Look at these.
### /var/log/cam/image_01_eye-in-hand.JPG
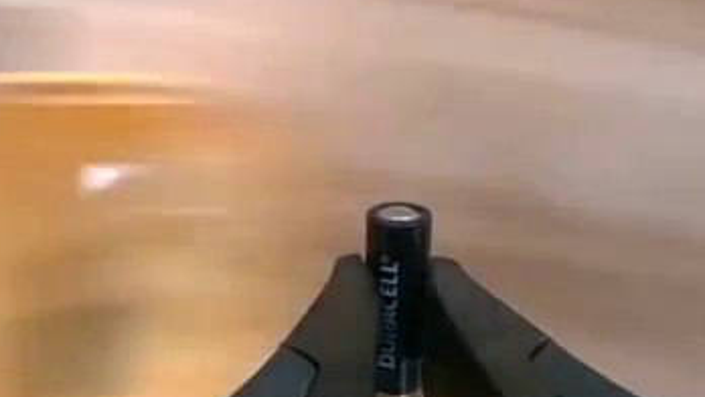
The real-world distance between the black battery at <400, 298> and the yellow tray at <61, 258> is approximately 18.6 centimeters.
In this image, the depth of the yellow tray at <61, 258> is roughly 24.2 centimeters.
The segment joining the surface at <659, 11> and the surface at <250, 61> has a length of 12.9 centimeters.
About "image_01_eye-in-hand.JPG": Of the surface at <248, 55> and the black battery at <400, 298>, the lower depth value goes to the black battery at <400, 298>.
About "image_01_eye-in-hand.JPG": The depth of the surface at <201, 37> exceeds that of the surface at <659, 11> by 3.6 centimeters.
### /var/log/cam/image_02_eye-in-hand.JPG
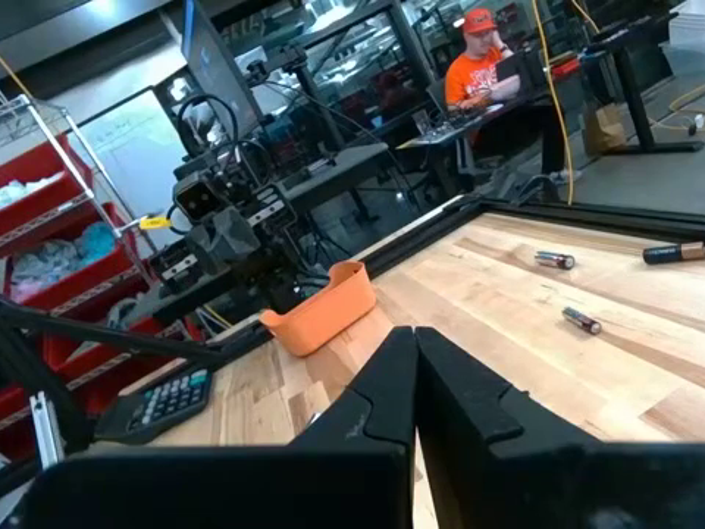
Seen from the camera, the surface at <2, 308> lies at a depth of 67.8 centimeters.
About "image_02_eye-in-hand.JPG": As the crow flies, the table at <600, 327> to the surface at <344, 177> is 88.1 centimeters.
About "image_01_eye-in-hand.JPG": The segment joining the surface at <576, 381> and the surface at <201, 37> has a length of 19.2 centimeters.
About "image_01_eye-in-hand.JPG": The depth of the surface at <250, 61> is 22.3 centimeters.
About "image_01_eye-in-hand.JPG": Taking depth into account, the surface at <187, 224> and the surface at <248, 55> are 6.2 centimeters apart.
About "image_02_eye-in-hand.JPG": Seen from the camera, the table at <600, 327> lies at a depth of 39.0 centimeters.
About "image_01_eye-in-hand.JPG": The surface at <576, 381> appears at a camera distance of 6.7 centimeters.
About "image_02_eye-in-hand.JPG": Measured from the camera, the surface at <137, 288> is 232.4 centimeters away.
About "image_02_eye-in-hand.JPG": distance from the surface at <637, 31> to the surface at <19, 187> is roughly 311.8 centimeters
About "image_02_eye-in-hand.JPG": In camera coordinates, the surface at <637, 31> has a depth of 238.6 centimeters.
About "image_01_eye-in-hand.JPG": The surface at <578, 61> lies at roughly 19.7 centimeters from the camera.
